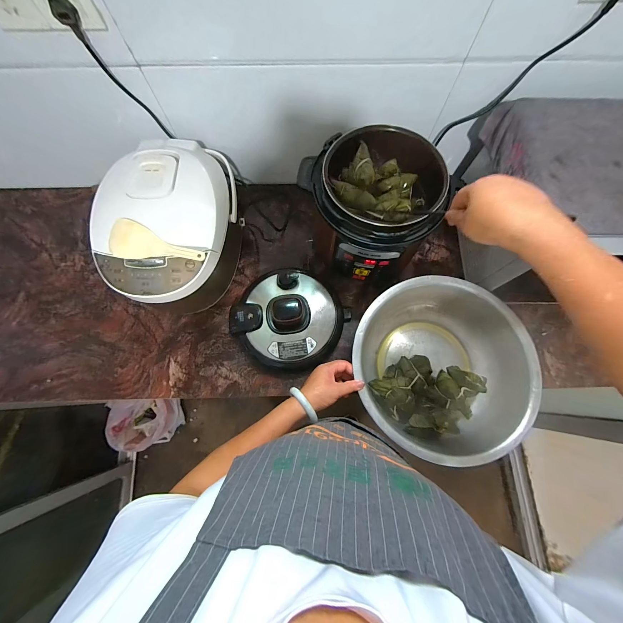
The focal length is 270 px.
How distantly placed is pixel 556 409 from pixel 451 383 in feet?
1.08

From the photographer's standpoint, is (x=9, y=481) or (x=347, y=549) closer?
(x=347, y=549)

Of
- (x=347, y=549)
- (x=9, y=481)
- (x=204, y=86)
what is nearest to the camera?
(x=347, y=549)

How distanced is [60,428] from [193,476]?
0.95m

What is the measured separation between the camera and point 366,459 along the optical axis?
30.8 cm

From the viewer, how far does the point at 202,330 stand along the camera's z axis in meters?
0.65

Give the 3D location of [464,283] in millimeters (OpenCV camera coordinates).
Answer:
(329, -60, 570)

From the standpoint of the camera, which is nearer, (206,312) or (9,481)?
(206,312)

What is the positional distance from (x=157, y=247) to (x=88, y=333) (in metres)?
0.36

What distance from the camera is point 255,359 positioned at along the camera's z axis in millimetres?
632

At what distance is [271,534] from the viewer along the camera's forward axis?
0.21m

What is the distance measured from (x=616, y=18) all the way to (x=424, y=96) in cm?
51.1

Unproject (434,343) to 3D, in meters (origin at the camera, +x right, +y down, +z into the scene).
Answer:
(0.295, 0.078, 0.637)

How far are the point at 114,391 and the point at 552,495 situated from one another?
5.329ft

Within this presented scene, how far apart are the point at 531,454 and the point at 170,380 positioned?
59.72 inches

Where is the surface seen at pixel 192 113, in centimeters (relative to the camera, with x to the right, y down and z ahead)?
(-26.0, -43.2, 57.9)

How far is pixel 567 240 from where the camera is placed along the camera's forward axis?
0.24 m

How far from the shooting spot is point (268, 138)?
0.67 meters

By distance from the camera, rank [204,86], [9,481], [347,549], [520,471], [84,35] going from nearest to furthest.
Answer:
1. [347,549]
2. [84,35]
3. [204,86]
4. [9,481]
5. [520,471]

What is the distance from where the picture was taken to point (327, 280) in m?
0.68

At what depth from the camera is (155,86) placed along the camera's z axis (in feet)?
1.68

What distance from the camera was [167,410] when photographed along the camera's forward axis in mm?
1151

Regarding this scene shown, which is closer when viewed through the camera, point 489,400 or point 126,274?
point 126,274
